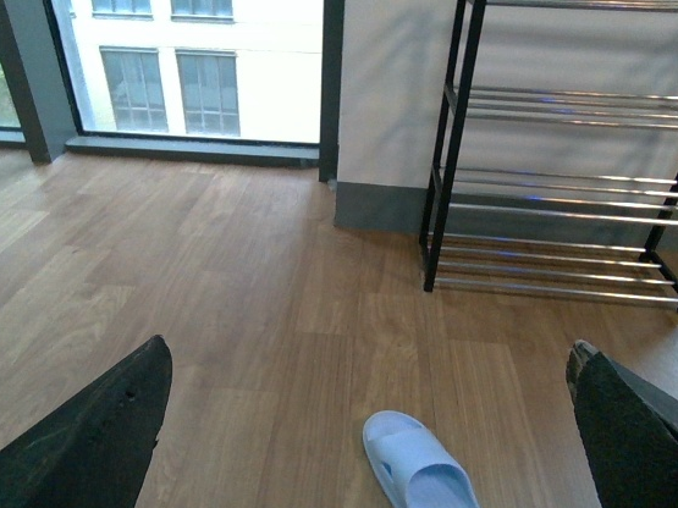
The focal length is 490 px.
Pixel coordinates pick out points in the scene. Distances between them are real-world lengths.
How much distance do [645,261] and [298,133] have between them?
100.9cm

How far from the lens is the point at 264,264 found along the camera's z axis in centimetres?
99.7

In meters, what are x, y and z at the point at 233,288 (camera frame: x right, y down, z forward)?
(-0.201, 0.066, 0.925)

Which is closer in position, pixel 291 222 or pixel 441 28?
pixel 441 28

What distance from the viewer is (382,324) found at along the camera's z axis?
0.84 m

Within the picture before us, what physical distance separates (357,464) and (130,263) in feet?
2.11

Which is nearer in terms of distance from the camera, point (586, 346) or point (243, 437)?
point (586, 346)

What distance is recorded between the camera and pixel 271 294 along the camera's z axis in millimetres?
907

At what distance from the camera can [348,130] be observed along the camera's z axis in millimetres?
986

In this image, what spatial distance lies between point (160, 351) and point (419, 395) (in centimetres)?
67.0

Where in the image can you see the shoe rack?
(566, 171)

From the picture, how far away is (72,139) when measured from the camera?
5.053 feet

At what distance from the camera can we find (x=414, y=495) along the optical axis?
54.8 cm

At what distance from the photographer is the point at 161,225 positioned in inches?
44.80

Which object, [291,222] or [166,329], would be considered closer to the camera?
[166,329]

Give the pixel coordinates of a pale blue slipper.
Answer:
(425, 482)

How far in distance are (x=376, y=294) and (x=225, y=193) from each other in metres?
0.58

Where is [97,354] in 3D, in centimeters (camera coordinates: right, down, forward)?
(-39.1, 16.3, 77.1)

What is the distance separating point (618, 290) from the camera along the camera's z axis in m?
0.94
